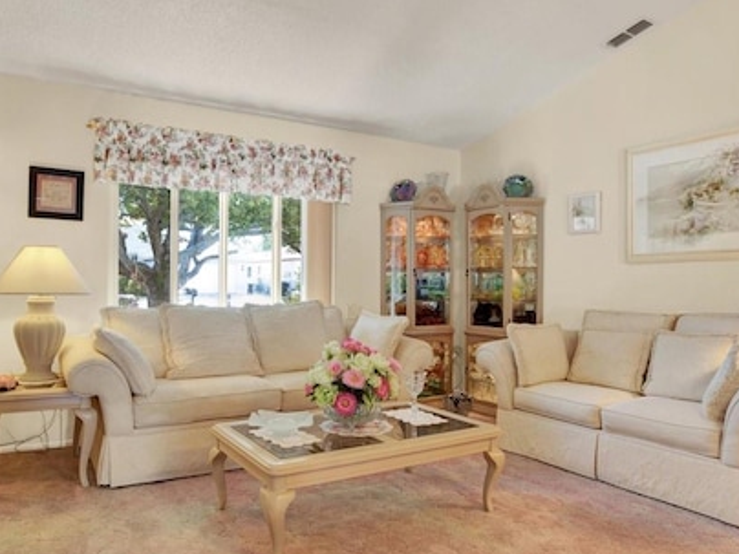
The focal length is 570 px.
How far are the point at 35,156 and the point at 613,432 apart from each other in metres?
3.89

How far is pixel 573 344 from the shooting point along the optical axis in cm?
414

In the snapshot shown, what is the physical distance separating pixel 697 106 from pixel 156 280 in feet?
12.6

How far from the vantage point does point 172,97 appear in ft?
13.0

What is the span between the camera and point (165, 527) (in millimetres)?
2497

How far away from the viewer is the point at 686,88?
153 inches

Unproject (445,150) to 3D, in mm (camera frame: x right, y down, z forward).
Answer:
(704, -1201, 5464)

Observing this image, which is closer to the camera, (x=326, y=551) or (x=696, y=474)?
(x=326, y=551)

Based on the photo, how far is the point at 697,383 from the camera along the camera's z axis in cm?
329

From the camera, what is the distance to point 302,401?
356 centimetres

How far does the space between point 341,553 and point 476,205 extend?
3.35 m

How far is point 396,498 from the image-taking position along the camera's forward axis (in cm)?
293

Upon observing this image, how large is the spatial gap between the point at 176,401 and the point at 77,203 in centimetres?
160

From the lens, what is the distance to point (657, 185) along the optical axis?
4.07m

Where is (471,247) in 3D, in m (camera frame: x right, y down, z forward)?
(0.88, -0.26, 5.12)

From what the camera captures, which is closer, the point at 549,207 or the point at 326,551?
the point at 326,551

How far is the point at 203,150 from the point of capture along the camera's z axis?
13.4ft

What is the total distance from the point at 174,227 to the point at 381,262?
1835 mm

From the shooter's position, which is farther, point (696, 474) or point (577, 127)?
point (577, 127)

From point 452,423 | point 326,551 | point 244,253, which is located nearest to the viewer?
point 326,551

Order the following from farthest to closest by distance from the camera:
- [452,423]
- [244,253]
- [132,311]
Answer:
[244,253] → [132,311] → [452,423]

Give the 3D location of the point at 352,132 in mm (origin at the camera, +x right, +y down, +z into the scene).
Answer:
(-163, -1254, 4908)

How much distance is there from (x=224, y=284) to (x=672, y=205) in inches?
127
